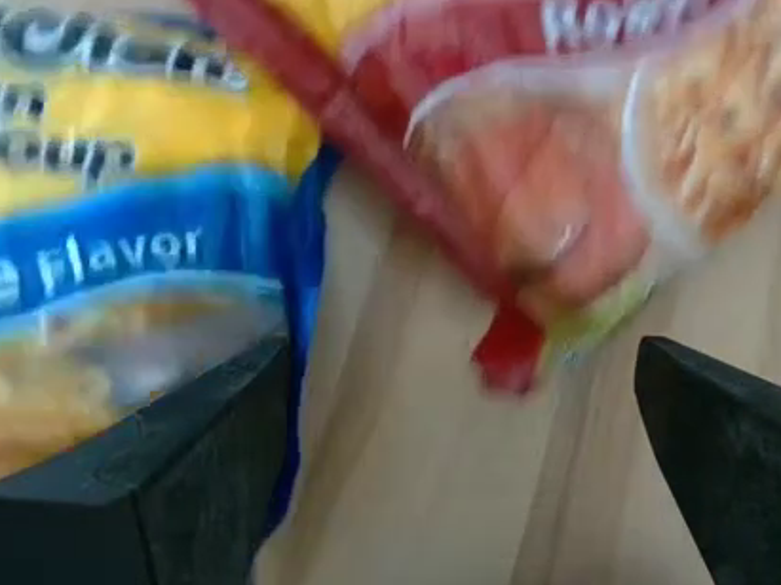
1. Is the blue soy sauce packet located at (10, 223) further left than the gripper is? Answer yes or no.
yes
